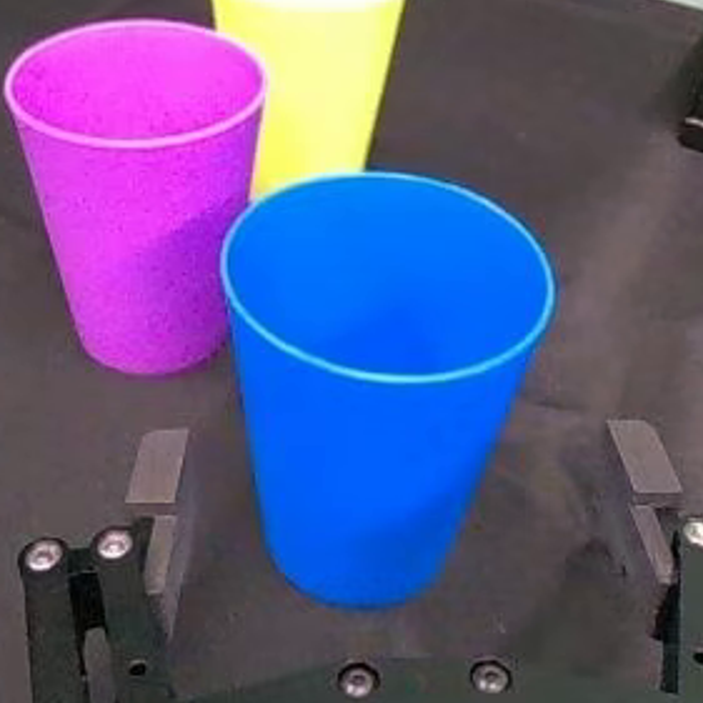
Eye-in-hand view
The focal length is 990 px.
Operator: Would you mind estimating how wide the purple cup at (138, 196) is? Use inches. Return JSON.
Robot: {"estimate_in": 2.2}
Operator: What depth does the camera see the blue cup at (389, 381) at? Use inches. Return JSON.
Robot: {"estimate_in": 6.3}
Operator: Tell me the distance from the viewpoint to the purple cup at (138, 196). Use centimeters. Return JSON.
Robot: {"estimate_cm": 22.9}
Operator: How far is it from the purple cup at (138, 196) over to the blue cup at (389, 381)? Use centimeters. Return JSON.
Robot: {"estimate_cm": 9.3}
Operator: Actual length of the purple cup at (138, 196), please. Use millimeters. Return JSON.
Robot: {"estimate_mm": 93}
